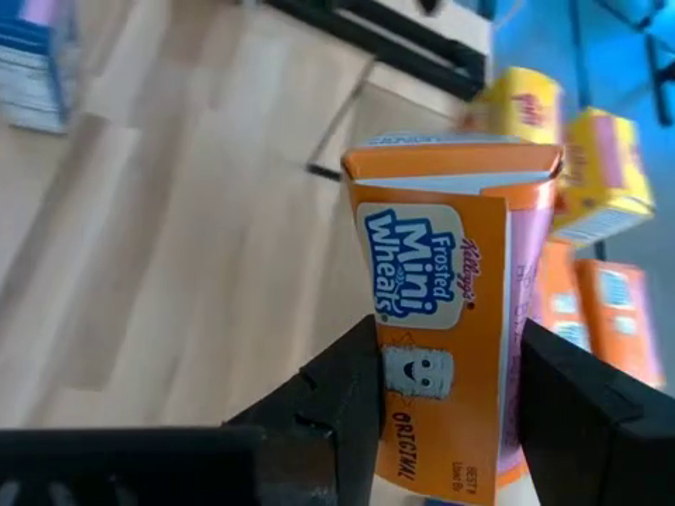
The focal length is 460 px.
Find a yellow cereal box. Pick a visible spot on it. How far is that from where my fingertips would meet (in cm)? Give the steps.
Where the fingertips would meet: at (449, 331), depth ≈ 10.9 cm
Yellow cereal box: at (603, 198), depth ≈ 27.9 cm
Ahead = object depth − fingertip depth = 27.9 − 10.9 = 17.0 cm
Right of the fingertips ≈ 11.1 cm
Down from the fingertips ≈ -5.2 cm
Total distance = √(ahead² + right² + down²) = √(17.0² + 11.1² + (-5.2)²) = 21.0 cm
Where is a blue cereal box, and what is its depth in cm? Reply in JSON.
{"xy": [23, 30], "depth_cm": 28.8}
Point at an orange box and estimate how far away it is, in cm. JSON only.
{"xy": [611, 281], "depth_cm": 24.6}
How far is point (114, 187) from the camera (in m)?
0.395
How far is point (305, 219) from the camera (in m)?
0.474
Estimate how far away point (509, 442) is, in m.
0.091
